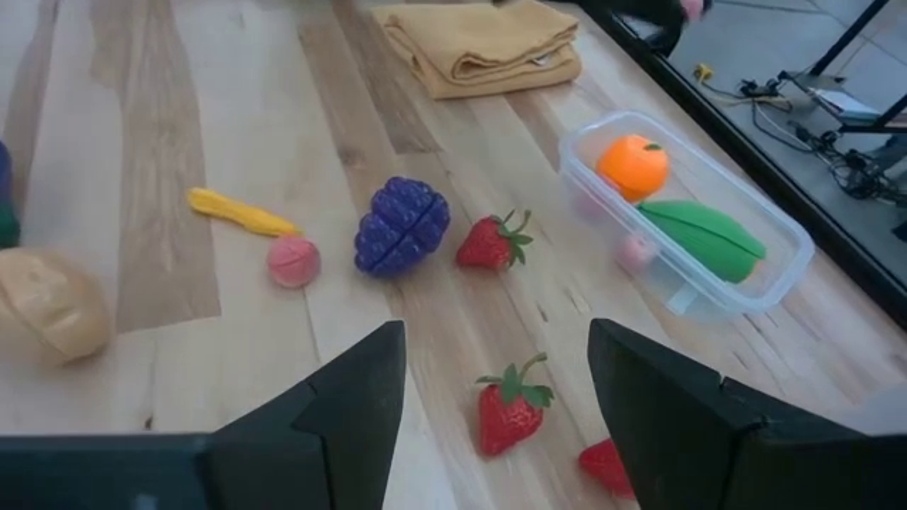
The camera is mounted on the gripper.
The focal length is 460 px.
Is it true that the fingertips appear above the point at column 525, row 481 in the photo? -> Yes.
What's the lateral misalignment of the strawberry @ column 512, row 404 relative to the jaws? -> Close to 17 millimeters to the right.
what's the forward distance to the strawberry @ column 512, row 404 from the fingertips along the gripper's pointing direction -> I'd say 86 millimeters.
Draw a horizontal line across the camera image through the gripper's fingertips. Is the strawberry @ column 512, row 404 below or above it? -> In the camera image, the strawberry @ column 512, row 404 is below the gripper's fingertips.
